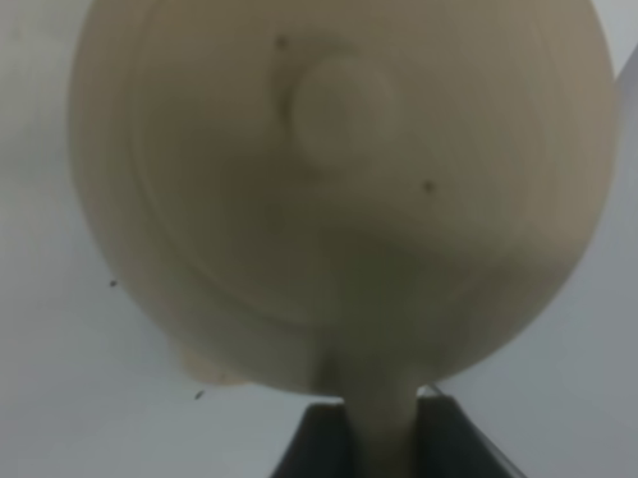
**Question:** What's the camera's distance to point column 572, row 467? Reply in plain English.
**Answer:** Approximately 47.1 cm.

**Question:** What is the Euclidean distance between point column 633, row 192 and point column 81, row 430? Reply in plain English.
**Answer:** Around 32.2 cm, point to point.

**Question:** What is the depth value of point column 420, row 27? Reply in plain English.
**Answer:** Maybe 12.5 cm.

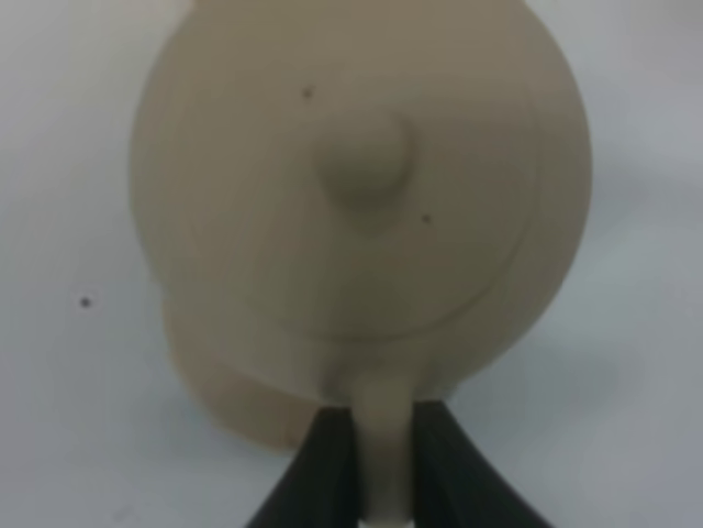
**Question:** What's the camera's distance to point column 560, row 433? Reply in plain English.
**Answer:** Approximately 26.6 cm.

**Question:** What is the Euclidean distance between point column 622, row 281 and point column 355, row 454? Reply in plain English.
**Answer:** Around 19.4 cm, point to point.

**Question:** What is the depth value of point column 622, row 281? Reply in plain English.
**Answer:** Maybe 26.2 cm.

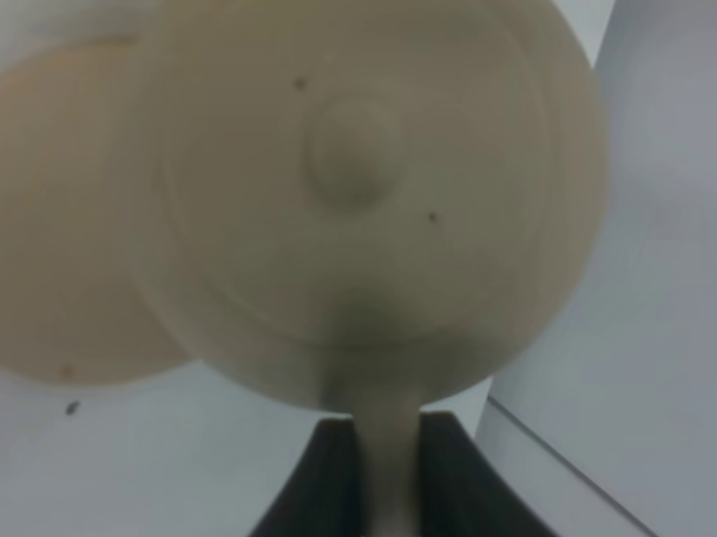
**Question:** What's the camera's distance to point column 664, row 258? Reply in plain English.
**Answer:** Approximately 30.8 cm.

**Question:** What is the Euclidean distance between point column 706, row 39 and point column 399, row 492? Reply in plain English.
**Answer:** Around 25.8 cm, point to point.

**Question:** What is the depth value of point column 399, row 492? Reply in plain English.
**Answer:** Maybe 10.4 cm.

